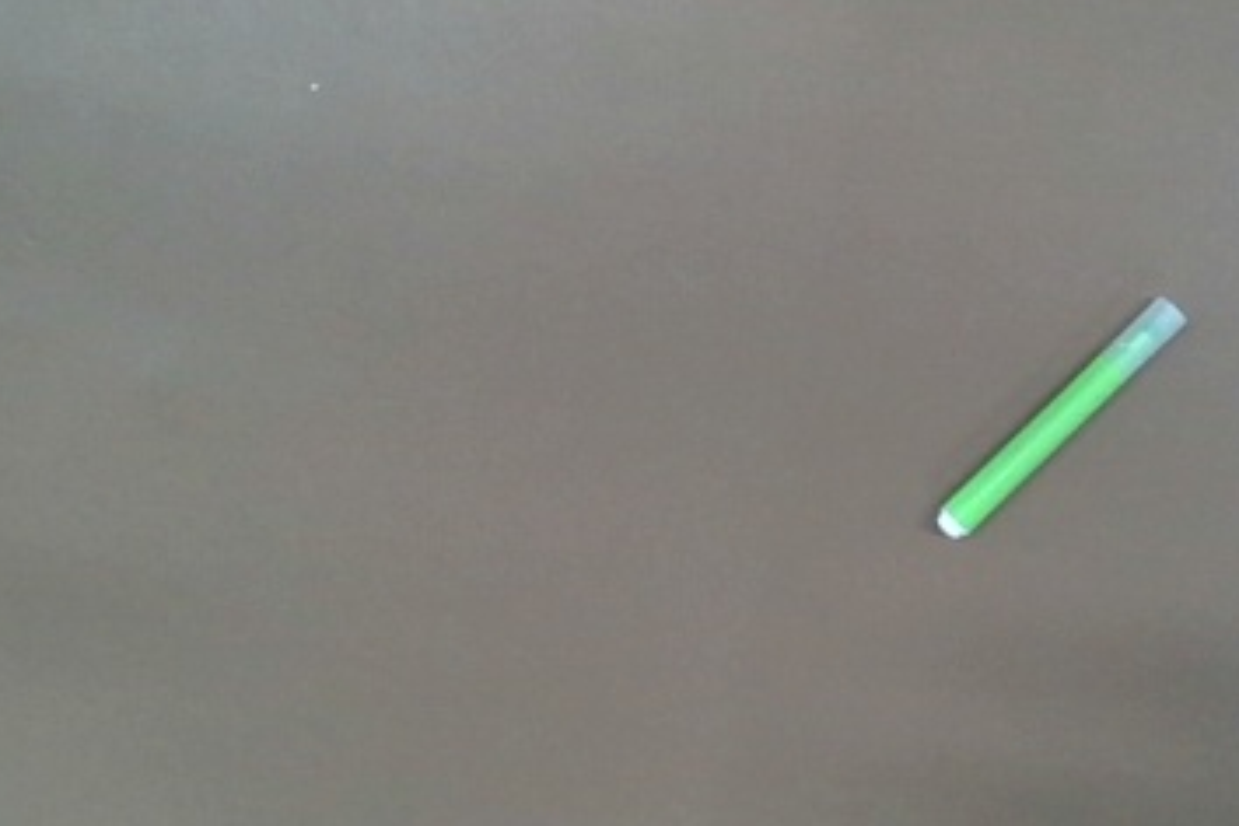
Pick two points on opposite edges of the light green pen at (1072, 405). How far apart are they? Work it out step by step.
Physical span ≈ 13.3 cm
Opposite edges: (945, 532), (1173, 305)
Apparent span = √((1173 - 945)² + (532 - 305)²) = 322 px
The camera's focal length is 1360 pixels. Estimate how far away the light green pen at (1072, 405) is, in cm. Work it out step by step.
Distance from the camera = focal length · physical span / apparent span = 1360 · 13.3 / 322 = 56.2 cm
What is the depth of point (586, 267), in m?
0.57
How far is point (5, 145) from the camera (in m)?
0.57
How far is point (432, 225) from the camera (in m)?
0.57
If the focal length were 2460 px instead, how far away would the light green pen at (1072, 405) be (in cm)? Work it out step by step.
Distance from the camera = focal length · physical span / apparent span = 2460 · 13.3 / 322 = 101.6 cm
